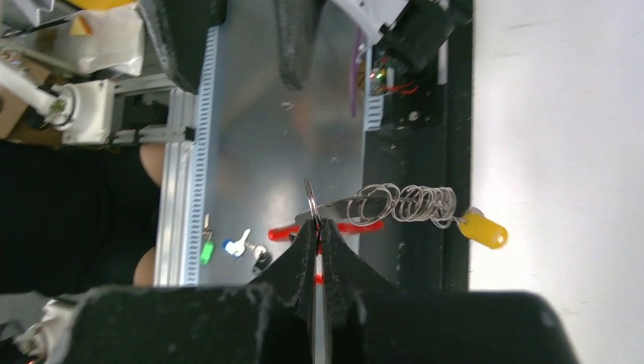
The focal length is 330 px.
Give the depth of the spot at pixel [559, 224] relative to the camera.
Close to 43 centimetres.
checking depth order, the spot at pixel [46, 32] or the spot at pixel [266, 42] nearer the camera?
Pretty sure it's the spot at pixel [266, 42].
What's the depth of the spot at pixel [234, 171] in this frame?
It's about 65 centimetres away.
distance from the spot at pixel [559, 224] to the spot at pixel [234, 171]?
Roughly 54 centimetres in a straight line.
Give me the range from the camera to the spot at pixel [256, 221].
Its depth is about 62 centimetres.
